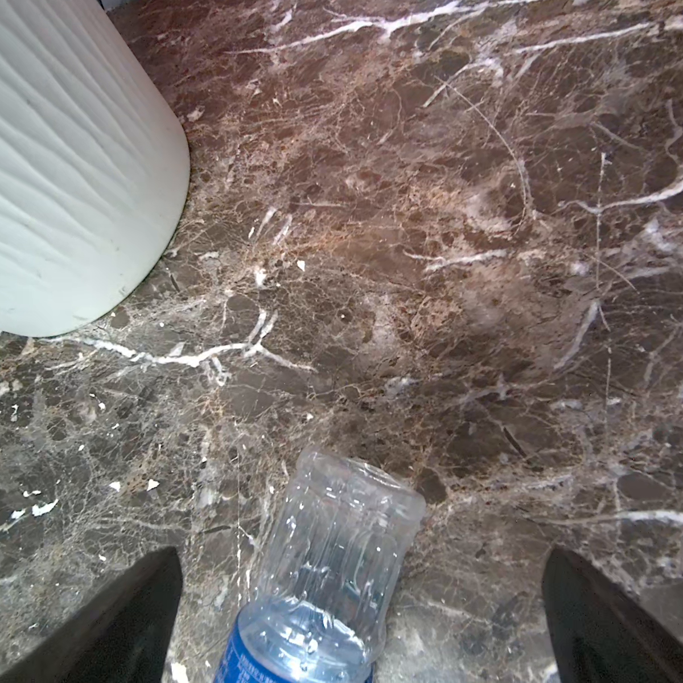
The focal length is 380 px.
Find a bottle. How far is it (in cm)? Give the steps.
Pixel: (308, 632)
Opposite edges: (261, 562), (386, 608)
Apparent span = sqrt((386 - 261)^2 + (608 - 562)^2) = 133 px
Real span ≈ 5.4 cm
Distance = focal length * real span / apparent span = 380 * 5.4 / 133 = 15.4 cm
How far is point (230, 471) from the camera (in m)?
0.234
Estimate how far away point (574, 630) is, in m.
0.080
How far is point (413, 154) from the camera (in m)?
0.261
